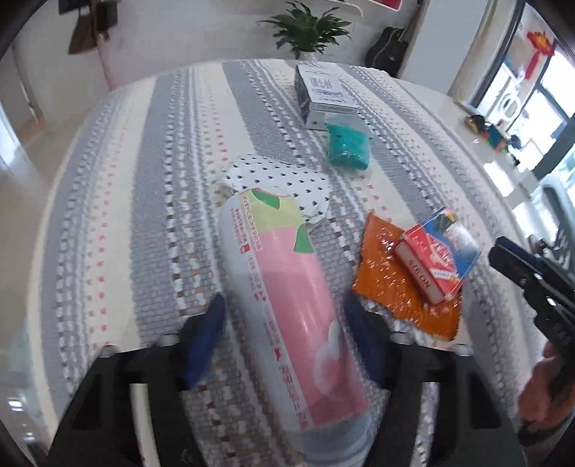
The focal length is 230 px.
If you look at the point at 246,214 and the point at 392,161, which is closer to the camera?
the point at 246,214

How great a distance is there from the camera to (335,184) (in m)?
0.17

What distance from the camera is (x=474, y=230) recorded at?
17.5cm

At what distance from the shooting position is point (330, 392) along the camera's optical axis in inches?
3.05

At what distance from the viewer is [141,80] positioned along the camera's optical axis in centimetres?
26.1

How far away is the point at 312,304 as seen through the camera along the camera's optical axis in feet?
0.31

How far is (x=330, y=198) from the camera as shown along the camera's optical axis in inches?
6.56

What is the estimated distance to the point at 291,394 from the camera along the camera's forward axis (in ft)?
0.26

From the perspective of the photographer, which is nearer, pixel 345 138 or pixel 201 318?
pixel 201 318

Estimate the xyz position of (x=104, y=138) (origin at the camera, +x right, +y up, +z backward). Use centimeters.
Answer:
(-21.4, 11.4, -18.1)

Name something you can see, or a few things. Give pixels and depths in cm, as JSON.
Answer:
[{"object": "pink bottle", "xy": [286, 304], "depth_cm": 9.3}]

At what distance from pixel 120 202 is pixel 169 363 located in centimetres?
14.3

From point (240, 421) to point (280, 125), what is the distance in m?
0.24

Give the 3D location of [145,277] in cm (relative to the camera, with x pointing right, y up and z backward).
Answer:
(-8.9, -2.7, -11.9)

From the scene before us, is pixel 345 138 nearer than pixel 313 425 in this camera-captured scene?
No

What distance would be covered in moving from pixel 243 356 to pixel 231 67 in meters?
0.40

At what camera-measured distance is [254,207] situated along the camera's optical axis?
0.11m

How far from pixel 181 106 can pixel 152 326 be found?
0.24m
